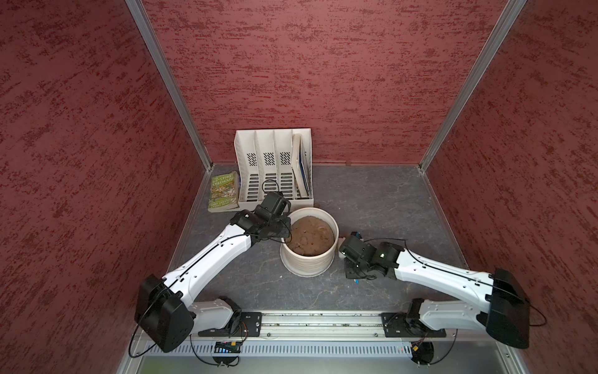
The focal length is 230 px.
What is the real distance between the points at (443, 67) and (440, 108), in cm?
19.2
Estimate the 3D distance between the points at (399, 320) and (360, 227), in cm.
36.5
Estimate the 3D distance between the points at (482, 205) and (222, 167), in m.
1.200
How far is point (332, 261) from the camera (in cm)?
87.4
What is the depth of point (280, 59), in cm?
84.4
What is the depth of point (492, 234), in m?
0.818
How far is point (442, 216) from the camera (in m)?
1.102
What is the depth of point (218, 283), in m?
0.844
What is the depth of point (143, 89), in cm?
77.6
